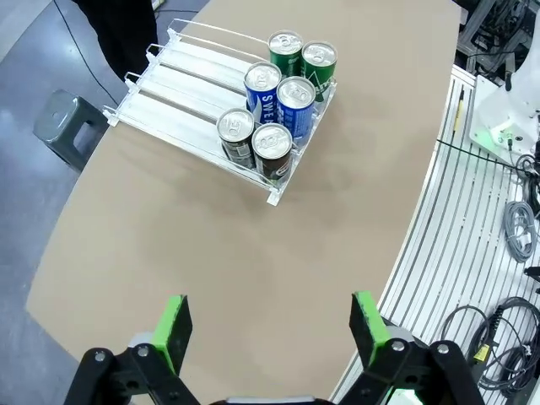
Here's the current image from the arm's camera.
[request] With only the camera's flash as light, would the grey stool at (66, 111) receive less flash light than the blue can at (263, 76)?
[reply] yes
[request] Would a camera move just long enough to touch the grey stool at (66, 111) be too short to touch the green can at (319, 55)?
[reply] no
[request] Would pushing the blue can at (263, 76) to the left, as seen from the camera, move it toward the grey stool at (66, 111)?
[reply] yes
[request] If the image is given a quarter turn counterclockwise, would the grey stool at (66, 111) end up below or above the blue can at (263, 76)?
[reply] below
